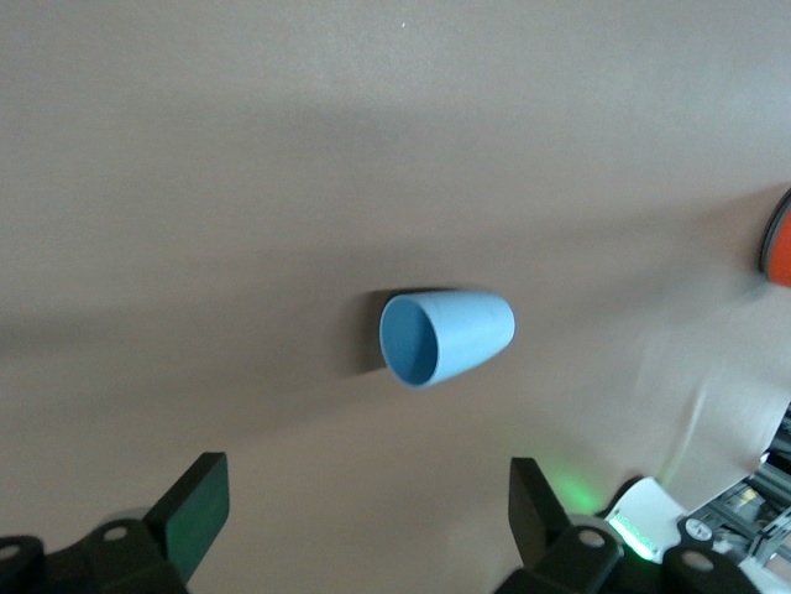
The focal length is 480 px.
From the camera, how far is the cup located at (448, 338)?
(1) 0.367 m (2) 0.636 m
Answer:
1
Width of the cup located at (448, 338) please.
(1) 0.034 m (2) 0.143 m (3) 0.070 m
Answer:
3
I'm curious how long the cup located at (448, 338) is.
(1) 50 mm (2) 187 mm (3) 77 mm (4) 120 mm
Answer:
4
